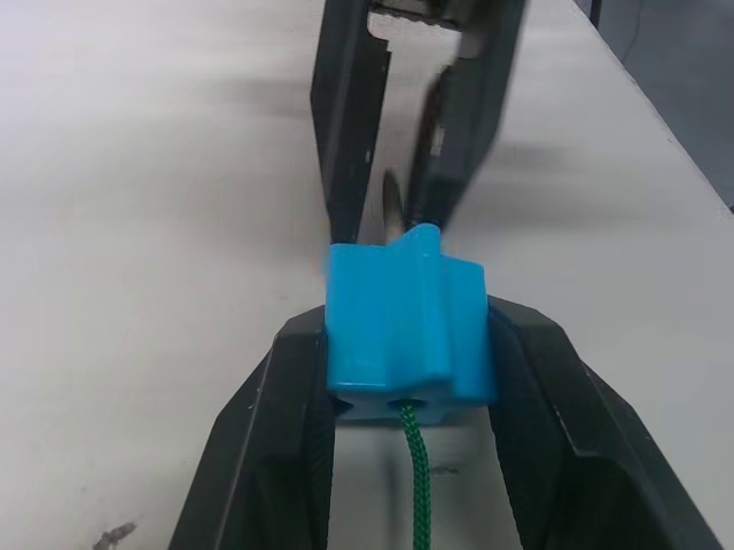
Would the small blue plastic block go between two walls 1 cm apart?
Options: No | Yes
No

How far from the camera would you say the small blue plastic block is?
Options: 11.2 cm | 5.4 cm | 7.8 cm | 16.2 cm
7.8 cm

